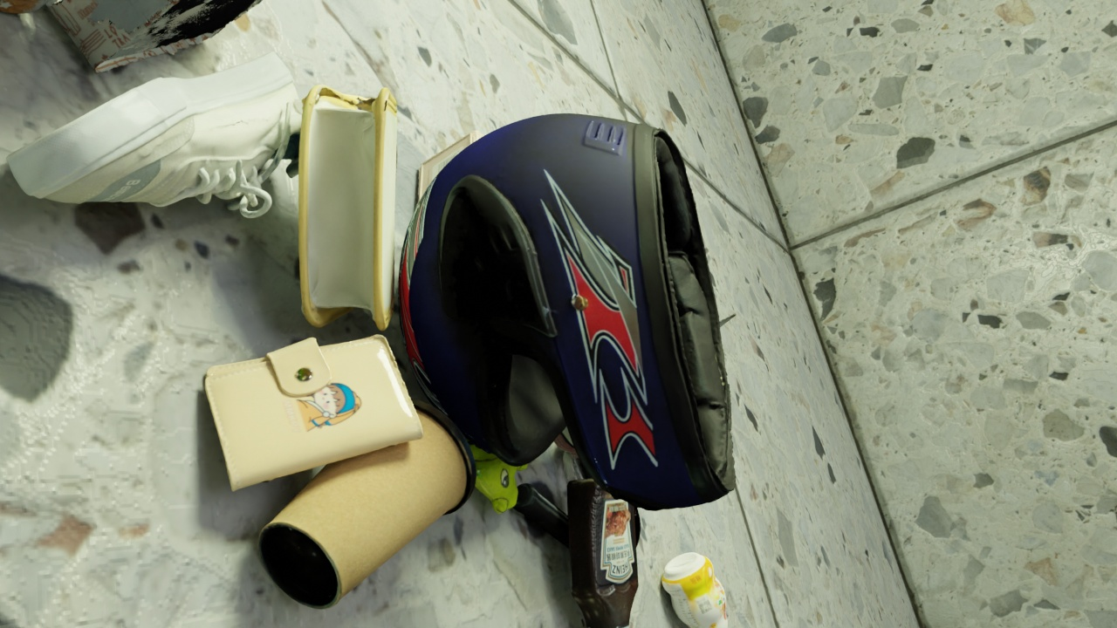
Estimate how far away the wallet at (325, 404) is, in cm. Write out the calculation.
Edge pixels: (216, 431), (401, 377)
Physical span across the line of sight: about 11.9 cm
Apparent span = sqrt((401 - 216)^2 + (431 - 377)^2) = 193 px
Focal length: about 800 px
Distance = focal length * physical span / apparent span = 800 * 11.9 / 193 = 49.3 cm
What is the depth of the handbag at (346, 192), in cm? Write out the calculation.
Edge pixels: (328, 87), (321, 327)
Physical span across the line of sight: about 17.9 cm
Apparent span = sqrt((328 - 321)^2 + (327 - 87)^2) = 240 px
Distance = focal length * physical span / apparent span = 800 * 17.9 / 240 = 59.7 cm
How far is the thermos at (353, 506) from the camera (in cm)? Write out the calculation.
Edge pixels: (271, 579), (460, 433)
Physical span across the line of sight: about 15.4 cm
Apparent span = sqrt((460 - 271)^2 + (579 - 433)^2) = 239 px
Distance = focal length * physical span / apparent span = 800 * 15.4 / 239 = 51.5 cm
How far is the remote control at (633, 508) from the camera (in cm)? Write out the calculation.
Edge pixels: (577, 457), (639, 539)
Physical span across the line of sight: about 11.4 cm
Apparent span = sqrt((639 - 577)^2 + (539 - 457)^2) = 103 px
Distance = focal length * physical span / apparent span = 800 * 11.4 / 103 = 88.5 cm
